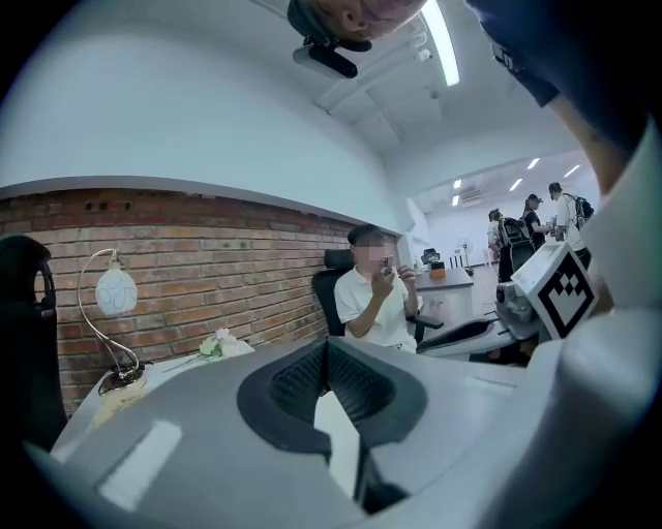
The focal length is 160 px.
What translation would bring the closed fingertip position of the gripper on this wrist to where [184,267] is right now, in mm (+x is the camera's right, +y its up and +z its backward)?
(-598, 33, -408)

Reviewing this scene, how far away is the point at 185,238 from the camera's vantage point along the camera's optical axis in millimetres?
533

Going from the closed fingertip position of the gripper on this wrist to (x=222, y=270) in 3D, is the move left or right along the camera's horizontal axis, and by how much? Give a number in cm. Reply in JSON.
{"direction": "left", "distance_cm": 48.4}

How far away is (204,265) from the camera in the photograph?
58.2cm

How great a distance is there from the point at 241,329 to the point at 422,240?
195.81 inches

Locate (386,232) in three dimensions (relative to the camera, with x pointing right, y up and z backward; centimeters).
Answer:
(88.1, 43.8, -224.0)

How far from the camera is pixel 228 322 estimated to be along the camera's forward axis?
0.613 meters

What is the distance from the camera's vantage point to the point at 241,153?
2.060 feet

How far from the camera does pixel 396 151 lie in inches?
97.25

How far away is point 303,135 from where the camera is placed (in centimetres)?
100.5

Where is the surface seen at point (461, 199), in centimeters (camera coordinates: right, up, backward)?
(477.3, 221.7, -435.0)

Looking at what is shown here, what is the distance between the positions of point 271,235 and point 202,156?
524 millimetres

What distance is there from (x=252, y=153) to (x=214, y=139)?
0.205 m

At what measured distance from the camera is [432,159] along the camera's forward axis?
6.928ft

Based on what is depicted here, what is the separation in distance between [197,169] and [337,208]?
922 mm

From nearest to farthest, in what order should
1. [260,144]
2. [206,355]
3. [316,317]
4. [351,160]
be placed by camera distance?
[206,355] → [260,144] → [316,317] → [351,160]

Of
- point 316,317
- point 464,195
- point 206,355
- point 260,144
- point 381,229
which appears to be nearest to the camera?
point 206,355

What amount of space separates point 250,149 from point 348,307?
980mm

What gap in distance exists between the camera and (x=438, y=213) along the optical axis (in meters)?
4.966

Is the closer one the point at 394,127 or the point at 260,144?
the point at 260,144

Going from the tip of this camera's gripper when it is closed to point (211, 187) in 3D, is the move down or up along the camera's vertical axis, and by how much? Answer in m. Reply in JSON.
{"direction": "up", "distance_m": 0.372}

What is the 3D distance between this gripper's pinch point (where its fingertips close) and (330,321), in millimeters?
884

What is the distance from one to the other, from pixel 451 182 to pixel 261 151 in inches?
113.43

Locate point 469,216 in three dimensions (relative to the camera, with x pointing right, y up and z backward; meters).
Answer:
(4.966, 1.608, -4.284)

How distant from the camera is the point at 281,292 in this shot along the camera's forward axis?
2.792 ft

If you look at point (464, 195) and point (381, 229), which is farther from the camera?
point (464, 195)

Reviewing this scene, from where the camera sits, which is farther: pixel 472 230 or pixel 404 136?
pixel 472 230
